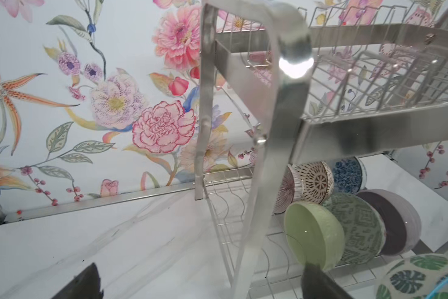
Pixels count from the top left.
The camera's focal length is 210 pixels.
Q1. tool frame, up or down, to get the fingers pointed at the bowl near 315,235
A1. down

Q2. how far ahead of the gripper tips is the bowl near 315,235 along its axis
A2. about 18.5 centimeters

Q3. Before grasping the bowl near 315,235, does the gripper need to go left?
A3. no

